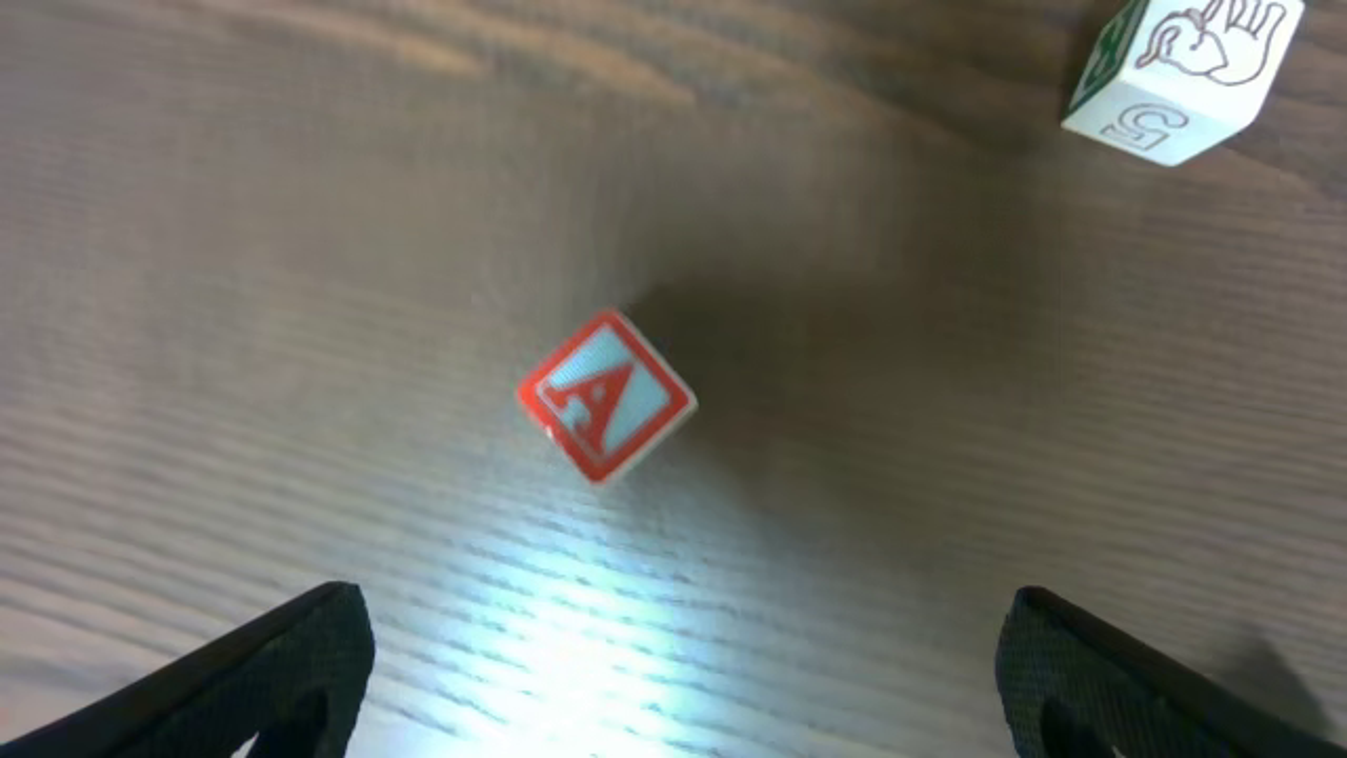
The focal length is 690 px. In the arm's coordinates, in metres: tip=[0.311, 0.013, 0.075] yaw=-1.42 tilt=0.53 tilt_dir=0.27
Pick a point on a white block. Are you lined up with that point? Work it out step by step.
White block: at (1185, 60)
Spot straight below the gripper: (696, 533)
Offset right in the image ≈ 0.106 m
Offset up in the image ≈ 0.108 m
Image right, in the arm's axes = (cos(yaw), sin(yaw)) = (cos(-1.42), sin(-1.42)) = (0.150, -0.989)
Image up, in the arm's axes = (-sin(yaw), cos(yaw)) = (0.989, 0.150)
Move = offset right × image right + offset up × image up = 0.106 × (0.150, -0.989) + 0.108 × (0.989, 0.150) = (0.123, -0.089) m
Goal = tip + move = (0.311, 0.013) + (0.123, -0.089) = (0.434, -0.076) m
Length of the move = √(0.123² + (-0.089)²) = 0.152 m
Lined up (within 0.02 m)? 0.152 ≥ 0.02, so no
